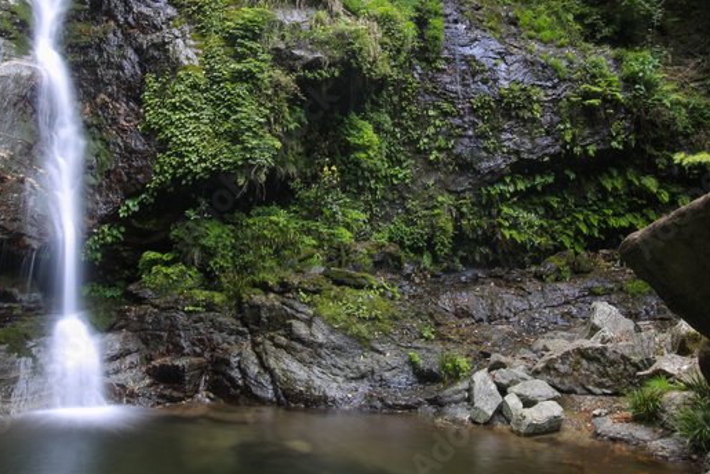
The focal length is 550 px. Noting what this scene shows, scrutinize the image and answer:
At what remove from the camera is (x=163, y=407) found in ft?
23.8

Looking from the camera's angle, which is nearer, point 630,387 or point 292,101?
point 630,387

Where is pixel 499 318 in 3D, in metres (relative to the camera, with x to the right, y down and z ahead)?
(2.35, 1.24, 8.97)

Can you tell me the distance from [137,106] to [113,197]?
1514 millimetres

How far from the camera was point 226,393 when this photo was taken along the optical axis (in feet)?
24.5

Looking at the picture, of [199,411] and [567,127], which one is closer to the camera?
[199,411]

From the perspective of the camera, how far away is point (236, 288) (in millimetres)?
8260

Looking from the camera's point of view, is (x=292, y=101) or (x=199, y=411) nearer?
(x=199, y=411)

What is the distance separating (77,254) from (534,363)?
660 centimetres

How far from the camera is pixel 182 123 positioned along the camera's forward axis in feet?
27.7

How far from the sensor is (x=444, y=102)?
438 inches

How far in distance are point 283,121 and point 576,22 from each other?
8.74 metres

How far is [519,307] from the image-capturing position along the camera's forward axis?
9.15m

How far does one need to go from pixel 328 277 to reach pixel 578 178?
559 centimetres

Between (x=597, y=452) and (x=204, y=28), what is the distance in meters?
8.19

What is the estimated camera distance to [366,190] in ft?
33.1

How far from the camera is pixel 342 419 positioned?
22.3ft

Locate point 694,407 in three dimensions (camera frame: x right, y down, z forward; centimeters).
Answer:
(308, 150, 508)

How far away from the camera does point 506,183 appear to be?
10505mm

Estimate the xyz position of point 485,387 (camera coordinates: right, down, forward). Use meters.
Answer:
(1.56, 1.70, 6.67)

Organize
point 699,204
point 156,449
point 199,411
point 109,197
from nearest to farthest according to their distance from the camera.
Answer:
point 699,204 < point 156,449 < point 199,411 < point 109,197

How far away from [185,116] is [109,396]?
3992mm

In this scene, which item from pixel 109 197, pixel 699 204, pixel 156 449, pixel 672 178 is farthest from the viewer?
pixel 672 178
